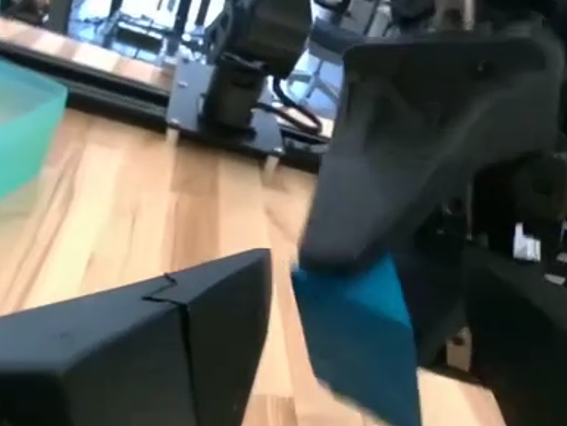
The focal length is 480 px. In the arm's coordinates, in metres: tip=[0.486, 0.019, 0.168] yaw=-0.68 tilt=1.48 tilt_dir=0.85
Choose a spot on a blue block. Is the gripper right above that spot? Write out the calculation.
Blue block: at (360, 328)
Where the gripper would land: (367, 271)
Gap right in the picture ≈ -0.005 m
Gap up in the picture ≈ -0.024 m
Picture right, in the arm's axes = (cos(yaw), sin(yaw)) = (cos(-0.68), sin(-0.68)) = (0.778, -0.629)
Picture up, in the arm's axes = (-sin(yaw), cos(yaw)) = (0.629, 0.778)
Move = gap right × picture right + gap up × picture up = -0.005 × (0.778, -0.629) + (-0.024) × (0.629, 0.778) = (-0.019, -0.016) m
Target = tip + move = (0.486, 0.019) + (-0.019, -0.016) = (0.467, 0.003) m
Distance to move = √((-0.019)² + (-0.016)²) = 0.025 m
Lined up (within 0.02 m)? 0.025 ≥ 0.02, so no
